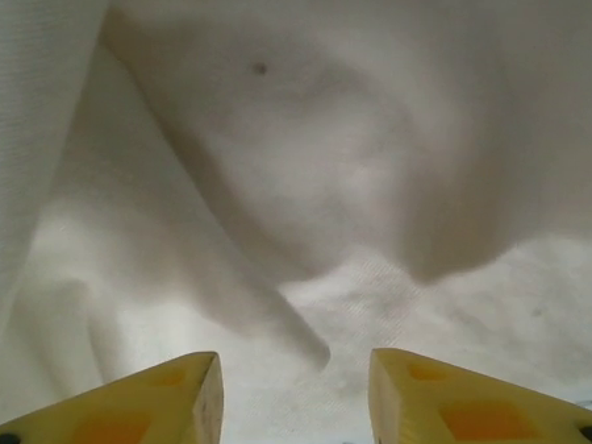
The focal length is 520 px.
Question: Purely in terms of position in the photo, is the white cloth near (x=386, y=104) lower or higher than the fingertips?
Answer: Higher.

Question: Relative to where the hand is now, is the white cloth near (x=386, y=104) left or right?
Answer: Right.

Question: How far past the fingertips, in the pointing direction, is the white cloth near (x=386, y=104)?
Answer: 22 millimetres.

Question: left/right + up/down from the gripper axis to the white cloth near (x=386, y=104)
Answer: Right 17 millimetres, up 43 millimetres.

